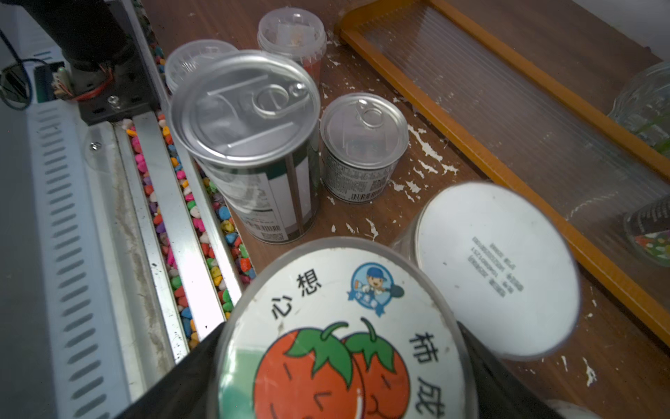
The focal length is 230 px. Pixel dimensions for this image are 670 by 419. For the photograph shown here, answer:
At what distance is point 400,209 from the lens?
0.240 m

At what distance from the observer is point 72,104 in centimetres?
25.5

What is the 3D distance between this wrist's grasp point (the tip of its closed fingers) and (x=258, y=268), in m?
0.128

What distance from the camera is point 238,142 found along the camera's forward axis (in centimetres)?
11.7

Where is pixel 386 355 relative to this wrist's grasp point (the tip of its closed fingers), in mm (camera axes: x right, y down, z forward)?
(14, -9, -26)

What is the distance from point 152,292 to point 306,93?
0.191 metres

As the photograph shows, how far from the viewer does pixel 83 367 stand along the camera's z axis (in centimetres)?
16.5

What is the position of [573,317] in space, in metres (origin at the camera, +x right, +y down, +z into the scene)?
(0.115, 0.052, 0.114)

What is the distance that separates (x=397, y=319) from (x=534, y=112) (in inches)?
14.82

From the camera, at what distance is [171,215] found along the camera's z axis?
21.8 cm

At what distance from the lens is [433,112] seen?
26.6 cm

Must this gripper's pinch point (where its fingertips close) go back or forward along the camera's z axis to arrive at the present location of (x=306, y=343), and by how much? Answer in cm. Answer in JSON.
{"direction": "back", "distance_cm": 2.4}

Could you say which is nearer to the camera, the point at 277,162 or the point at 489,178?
the point at 277,162

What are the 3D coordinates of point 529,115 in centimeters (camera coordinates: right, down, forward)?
(25.8, -11.1, 31.3)

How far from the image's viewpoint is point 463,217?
0.433 feet

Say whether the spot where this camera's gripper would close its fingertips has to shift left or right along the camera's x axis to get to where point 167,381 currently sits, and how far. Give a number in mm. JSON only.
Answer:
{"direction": "left", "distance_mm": 47}

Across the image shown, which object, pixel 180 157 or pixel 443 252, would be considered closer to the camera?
pixel 443 252

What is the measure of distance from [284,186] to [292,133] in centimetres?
2.9

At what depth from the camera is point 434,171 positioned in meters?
0.263

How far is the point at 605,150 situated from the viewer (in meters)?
0.296

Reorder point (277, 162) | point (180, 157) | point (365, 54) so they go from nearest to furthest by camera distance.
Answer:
point (277, 162), point (180, 157), point (365, 54)

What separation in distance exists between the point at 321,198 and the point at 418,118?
0.161m

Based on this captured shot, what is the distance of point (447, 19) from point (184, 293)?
1.661 ft

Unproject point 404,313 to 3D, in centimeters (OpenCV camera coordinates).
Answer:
(2.2, 3.3, 7.6)

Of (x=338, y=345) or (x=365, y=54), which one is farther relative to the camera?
(x=365, y=54)

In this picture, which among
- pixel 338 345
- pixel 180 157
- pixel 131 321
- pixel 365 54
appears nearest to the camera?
pixel 338 345

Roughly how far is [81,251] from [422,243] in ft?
0.886
